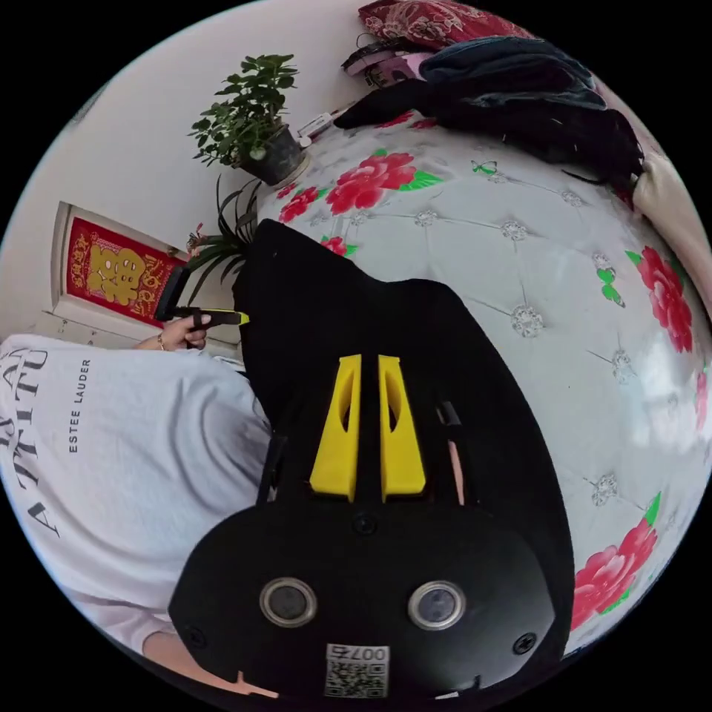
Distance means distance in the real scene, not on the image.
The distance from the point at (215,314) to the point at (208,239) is 30.9in.
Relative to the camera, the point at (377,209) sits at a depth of 11.1in.
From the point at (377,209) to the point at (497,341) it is 10.7in.
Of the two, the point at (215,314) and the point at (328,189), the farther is the point at (328,189).
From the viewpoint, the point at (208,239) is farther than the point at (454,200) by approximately 19.7in.
